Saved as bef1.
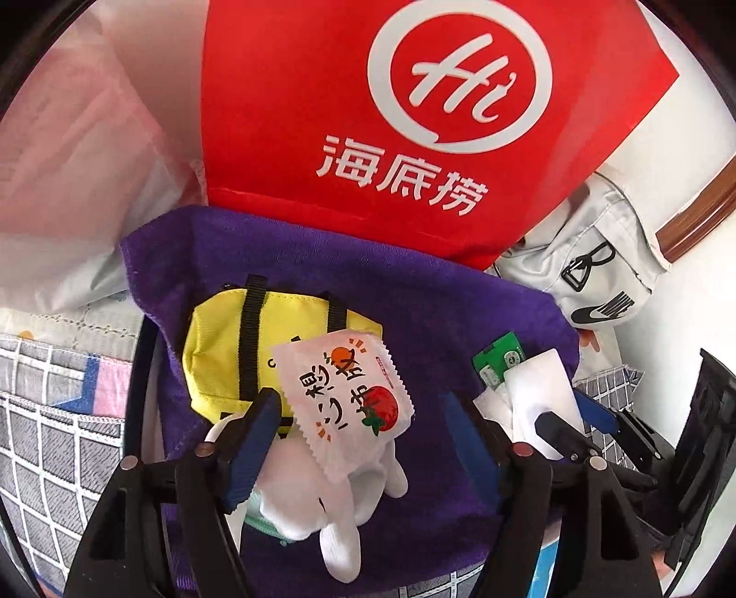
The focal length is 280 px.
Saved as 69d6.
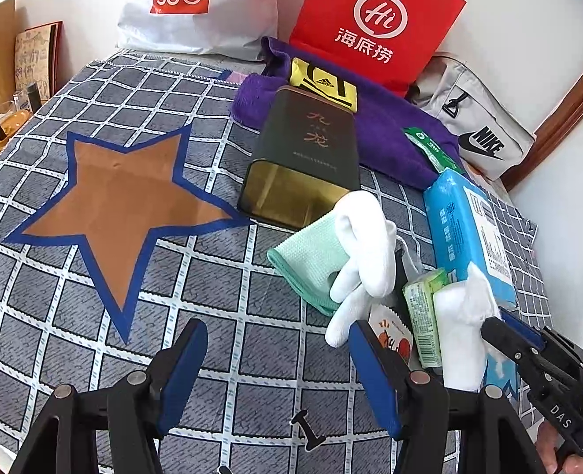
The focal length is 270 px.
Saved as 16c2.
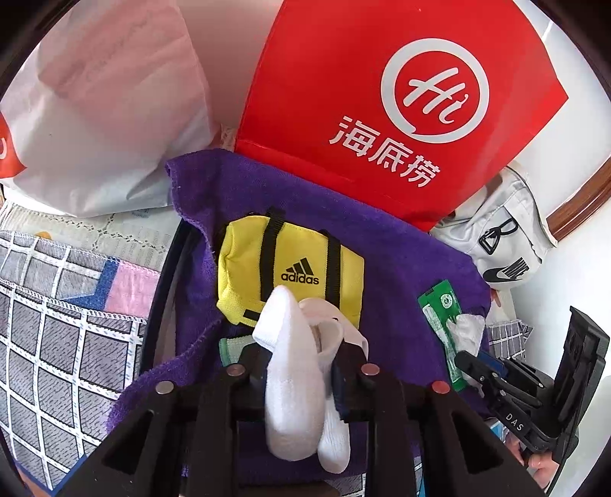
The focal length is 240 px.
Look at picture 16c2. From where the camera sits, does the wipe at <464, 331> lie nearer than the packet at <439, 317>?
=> Yes.
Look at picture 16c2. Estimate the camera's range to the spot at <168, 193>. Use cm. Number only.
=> 14.6
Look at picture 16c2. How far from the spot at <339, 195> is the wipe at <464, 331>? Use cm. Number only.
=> 17.8
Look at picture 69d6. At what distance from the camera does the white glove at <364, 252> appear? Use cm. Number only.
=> 14.7
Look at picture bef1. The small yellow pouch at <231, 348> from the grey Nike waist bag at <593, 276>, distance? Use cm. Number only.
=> 31.7
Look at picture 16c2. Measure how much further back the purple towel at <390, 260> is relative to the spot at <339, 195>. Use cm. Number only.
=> 3.2
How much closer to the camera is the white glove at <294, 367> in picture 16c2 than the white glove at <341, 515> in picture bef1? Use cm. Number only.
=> 2.7
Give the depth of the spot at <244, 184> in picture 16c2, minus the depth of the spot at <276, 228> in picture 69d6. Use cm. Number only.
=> -5.3
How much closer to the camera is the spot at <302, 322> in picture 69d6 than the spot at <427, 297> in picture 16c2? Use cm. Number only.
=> 4.9
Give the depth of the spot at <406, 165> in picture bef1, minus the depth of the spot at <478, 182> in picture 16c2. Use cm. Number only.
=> -3.9
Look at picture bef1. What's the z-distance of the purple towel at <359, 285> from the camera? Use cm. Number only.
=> 18.8
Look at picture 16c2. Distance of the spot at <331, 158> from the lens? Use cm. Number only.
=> 16.9
